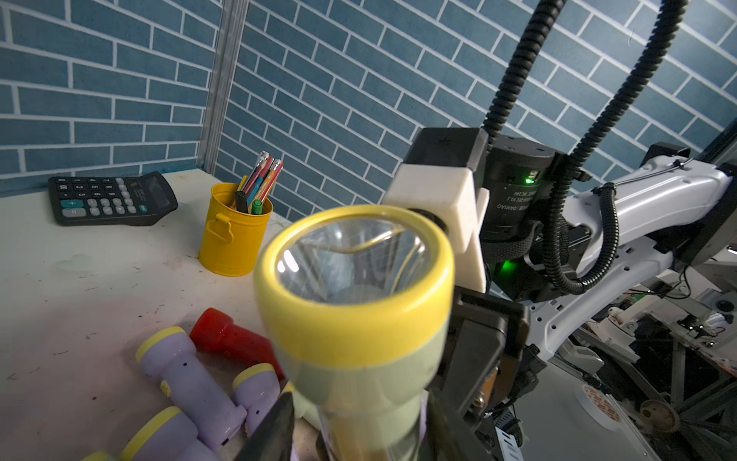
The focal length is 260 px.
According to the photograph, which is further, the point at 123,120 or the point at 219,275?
the point at 123,120

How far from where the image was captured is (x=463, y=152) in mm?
106

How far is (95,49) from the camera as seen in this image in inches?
15.73

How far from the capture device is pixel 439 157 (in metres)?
0.109

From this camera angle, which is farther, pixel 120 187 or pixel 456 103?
pixel 456 103

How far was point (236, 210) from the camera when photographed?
1.225 feet

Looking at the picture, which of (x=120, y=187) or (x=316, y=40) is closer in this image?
(x=120, y=187)

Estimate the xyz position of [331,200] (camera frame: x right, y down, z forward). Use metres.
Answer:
(-0.080, -0.116, 0.703)

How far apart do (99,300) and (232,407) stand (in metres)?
0.212

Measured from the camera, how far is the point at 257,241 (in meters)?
0.429

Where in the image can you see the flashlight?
(359, 311)

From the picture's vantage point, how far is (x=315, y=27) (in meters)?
0.570

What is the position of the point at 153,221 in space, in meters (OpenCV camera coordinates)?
(-0.346, -0.039, 0.432)

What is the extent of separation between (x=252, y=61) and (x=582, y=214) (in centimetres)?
71.7

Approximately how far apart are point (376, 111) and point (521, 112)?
31.2cm

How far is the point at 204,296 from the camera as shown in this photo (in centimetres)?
37.8

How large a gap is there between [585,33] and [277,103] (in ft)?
2.121

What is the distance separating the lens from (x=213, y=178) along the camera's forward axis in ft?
2.203
